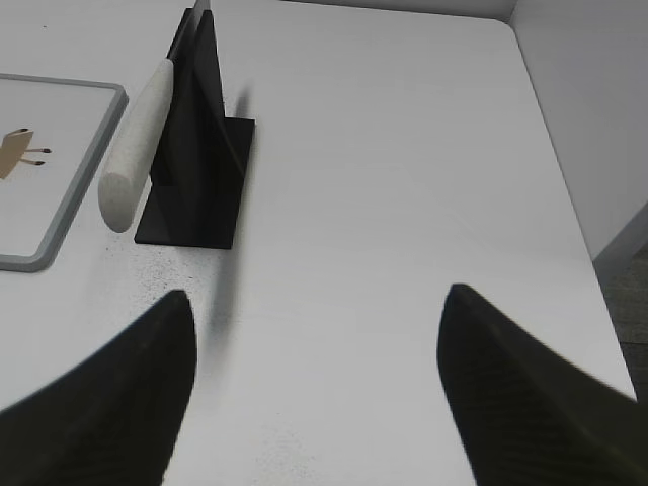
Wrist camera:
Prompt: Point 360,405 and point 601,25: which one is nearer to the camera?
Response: point 360,405

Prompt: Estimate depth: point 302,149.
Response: about 473 millimeters

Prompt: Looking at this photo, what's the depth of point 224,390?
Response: about 334 millimeters

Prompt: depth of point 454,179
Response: about 462 millimeters

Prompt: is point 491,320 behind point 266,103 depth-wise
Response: no

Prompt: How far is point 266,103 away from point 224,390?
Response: about 292 millimeters

